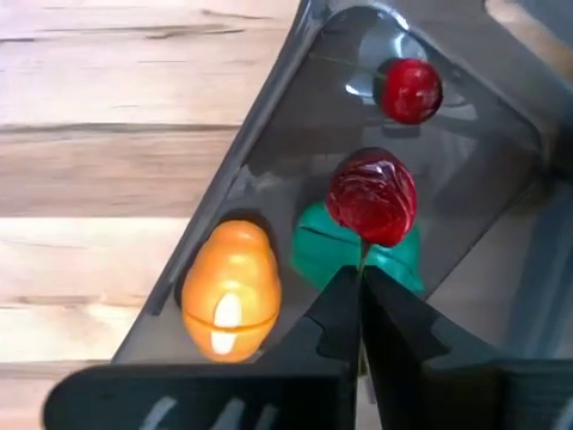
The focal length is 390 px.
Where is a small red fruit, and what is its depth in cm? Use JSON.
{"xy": [412, 88], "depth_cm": 14.5}
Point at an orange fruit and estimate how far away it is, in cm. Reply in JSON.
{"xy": [227, 287], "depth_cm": 16.2}
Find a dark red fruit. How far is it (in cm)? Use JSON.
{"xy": [370, 197], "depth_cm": 10.9}
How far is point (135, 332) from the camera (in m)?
0.21
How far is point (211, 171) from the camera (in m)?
0.17
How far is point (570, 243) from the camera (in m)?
0.20
